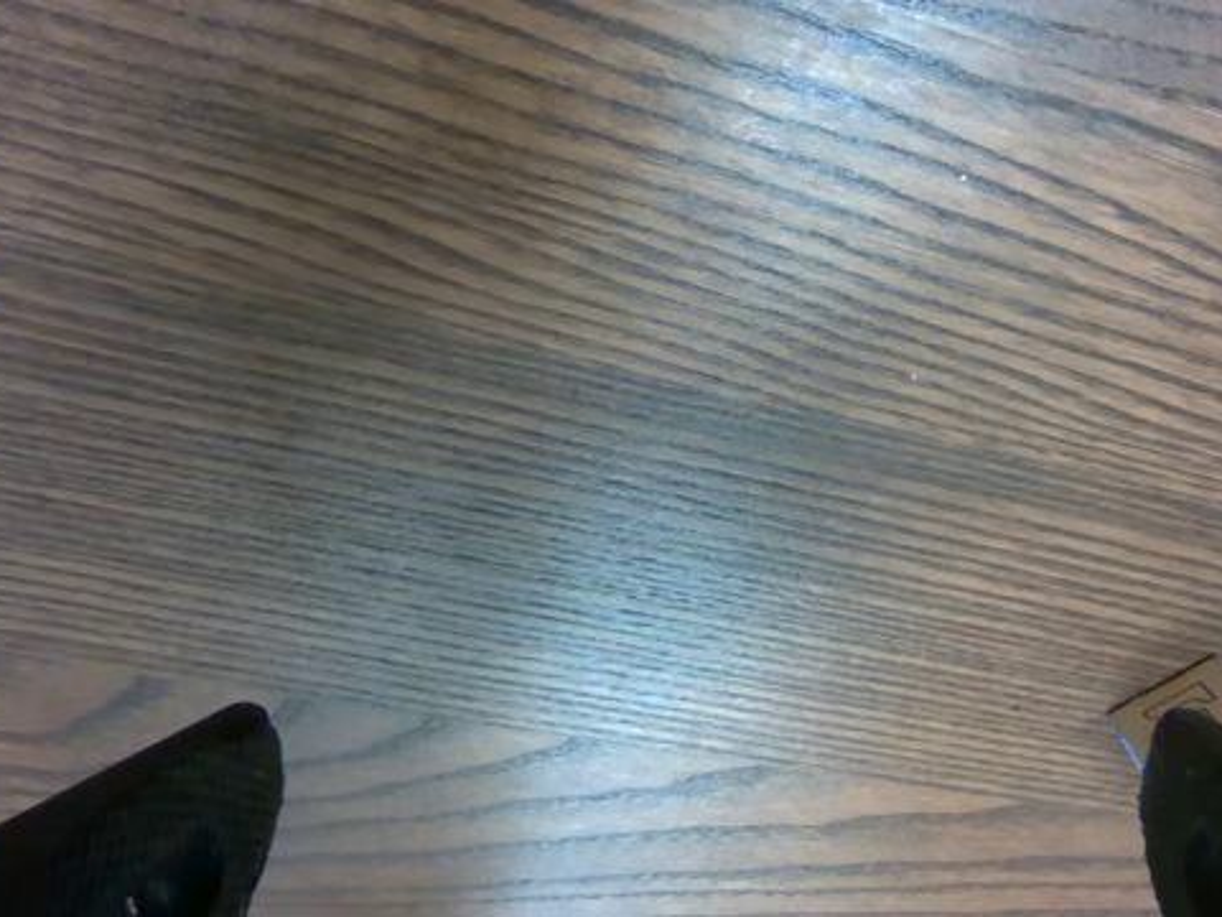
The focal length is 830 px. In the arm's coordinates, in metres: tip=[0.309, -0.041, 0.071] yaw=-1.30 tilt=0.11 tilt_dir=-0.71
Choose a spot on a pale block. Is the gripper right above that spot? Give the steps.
Pale block: at (1210, 689)
Going straight down, the gripper lands at: (663, 473)
Gap right in the picture ≈ 0.131 m
Gap up in the picture ≈ -0.057 m
Picture right, in the arm's axes = (cos(yaw), sin(yaw)) = (cos(-1.30), sin(-1.30)) = (0.267, -0.964)
Picture up, in the arm's axes = (-sin(yaw), cos(yaw)) = (0.964, 0.267)
Move = gap right × picture right + gap up × picture up = 0.131 × (0.267, -0.964) + (-0.057) × (0.964, 0.267) = (-0.020, -0.142) m
Goal = tip + move = (0.309, -0.041) + (-0.020, -0.142) = (0.289, -0.183) m
Distance to move = √((-0.020)² + (-0.142)²) = 0.143 m
Lined up (within 0.02 m)? 0.143 ≥ 0.02, so no
